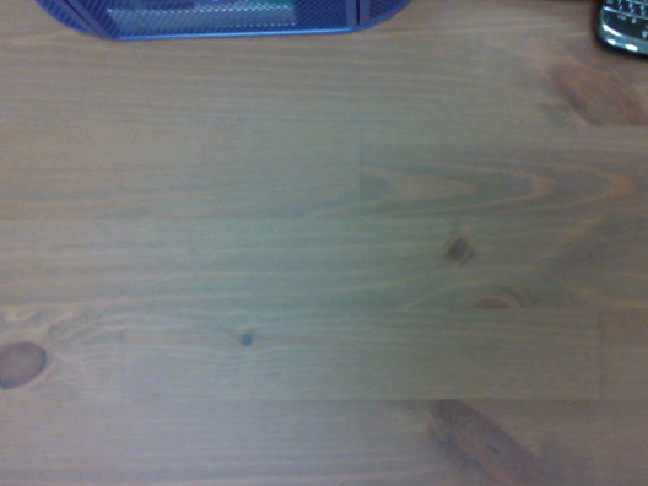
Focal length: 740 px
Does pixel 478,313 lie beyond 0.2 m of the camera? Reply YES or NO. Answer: YES
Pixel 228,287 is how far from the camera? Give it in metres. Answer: 0.384 m
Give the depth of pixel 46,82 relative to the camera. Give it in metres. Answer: 0.402 m
